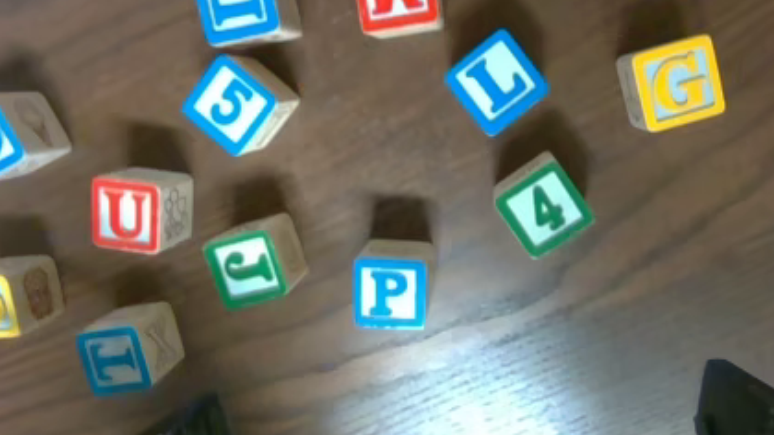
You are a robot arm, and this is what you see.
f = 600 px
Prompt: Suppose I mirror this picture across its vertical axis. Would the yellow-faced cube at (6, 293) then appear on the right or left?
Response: right

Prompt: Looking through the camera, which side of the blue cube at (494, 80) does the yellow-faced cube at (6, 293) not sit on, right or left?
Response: right

